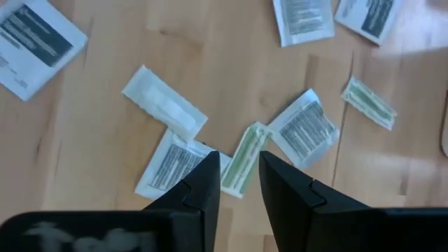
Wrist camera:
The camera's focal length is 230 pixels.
- Please say distance from gripper finger tip until the white printed packet located at (173, 166).
- Approximately 3.0 inches.
- Work out how much the end effector should move sideways and vertically to point at the plain white strip located at (166, 107).
- Move 2.0 inches to the left and 0.4 inches up.
- How far am I from the pale yellow-green strip located at (244, 159), measured at the fingertips?
- 2.9 inches in a straight line.
